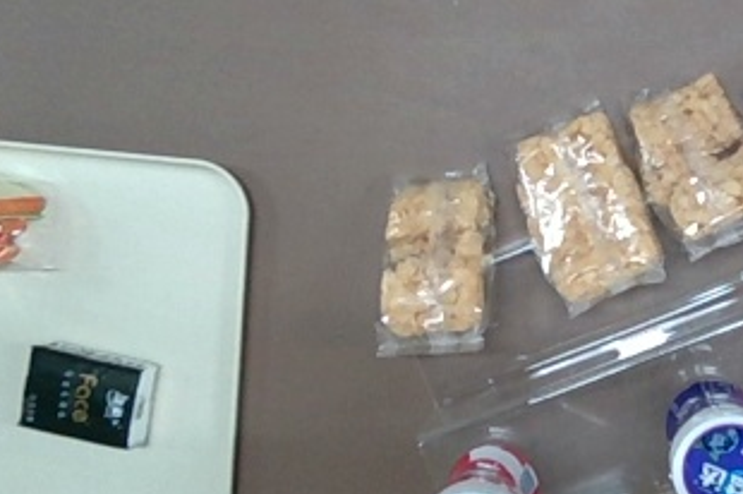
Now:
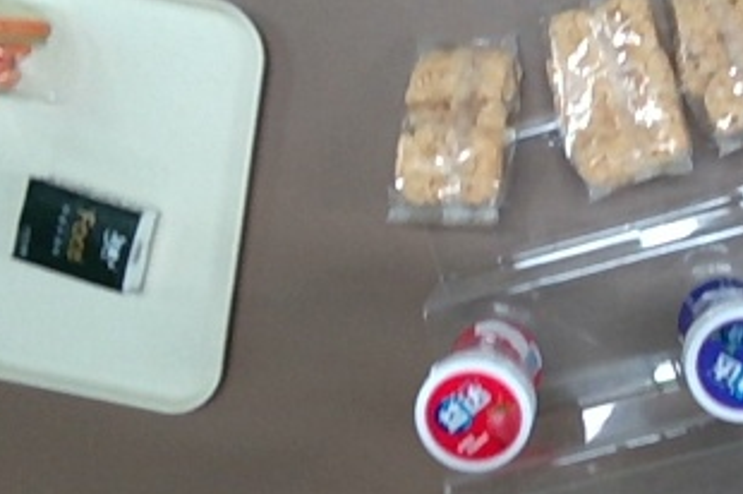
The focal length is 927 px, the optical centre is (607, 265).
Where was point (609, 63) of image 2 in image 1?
[576, 183]
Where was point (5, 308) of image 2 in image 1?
[16, 473]
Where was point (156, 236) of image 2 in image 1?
[158, 390]
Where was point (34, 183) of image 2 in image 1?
[37, 351]
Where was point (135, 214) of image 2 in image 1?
[136, 371]
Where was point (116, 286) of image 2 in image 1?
[121, 443]
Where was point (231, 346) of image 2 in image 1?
[237, 489]
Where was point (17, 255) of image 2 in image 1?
[24, 422]
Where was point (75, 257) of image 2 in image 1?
[80, 418]
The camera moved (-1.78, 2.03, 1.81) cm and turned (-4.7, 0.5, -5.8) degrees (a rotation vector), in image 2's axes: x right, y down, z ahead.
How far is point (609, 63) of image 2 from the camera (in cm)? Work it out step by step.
Match in image 1: (576, 183)
Lens distortion: small
With the camera's turn undone = (576, 183) rotated by (4.7, -0.5, 5.8) degrees = (580, 103)
Shift in y = 103 − 63 = 40 px
Pixels from centre = 103 − 265 = -162 px
Depth = (focal length × move down − pixels from centre × move ahead) ÷ shift = (927 × 2.03 − (-162) × 1.81) ÷ 40 = (1881.81 − (-293.22)) ÷ 40 = 2175.03 ÷ 40 = 54.4 cm
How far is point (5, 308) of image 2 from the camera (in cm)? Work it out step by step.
Match in image 1: (16, 473)
Lens distortion: too large to triangulate
Depth by eye ≈ 59.9 cm
